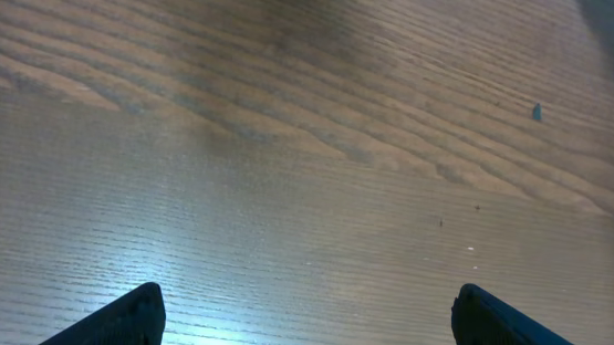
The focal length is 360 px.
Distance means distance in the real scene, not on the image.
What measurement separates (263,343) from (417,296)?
0.428ft

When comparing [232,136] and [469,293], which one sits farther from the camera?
[232,136]

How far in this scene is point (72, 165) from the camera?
22.7 cm

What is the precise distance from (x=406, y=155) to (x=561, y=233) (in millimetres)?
181

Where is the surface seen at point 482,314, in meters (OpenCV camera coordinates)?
(0.040, 0.032, 0.080)

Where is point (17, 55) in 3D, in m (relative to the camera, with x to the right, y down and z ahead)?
(-0.177, -0.071, 0.218)

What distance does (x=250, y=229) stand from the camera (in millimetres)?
258

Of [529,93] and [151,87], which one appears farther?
[529,93]

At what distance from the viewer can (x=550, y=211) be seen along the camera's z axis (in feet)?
1.085

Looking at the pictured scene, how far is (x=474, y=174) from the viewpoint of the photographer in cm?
30.7

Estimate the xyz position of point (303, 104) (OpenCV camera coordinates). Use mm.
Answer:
(-2, -50, 265)

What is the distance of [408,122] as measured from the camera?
0.947 feet

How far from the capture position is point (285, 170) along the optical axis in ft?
0.866

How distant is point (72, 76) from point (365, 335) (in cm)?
28.0

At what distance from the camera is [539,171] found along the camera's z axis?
12.81 inches

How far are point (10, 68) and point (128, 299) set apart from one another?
217mm

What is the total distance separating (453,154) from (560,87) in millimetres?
130

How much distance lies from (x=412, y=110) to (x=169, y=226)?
203mm

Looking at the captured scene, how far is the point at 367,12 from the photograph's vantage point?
10.88 inches

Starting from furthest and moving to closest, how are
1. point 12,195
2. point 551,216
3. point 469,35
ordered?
point 551,216 → point 469,35 → point 12,195

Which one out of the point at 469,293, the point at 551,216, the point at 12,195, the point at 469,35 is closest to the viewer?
the point at 469,293

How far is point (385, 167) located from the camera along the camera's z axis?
28.5 cm
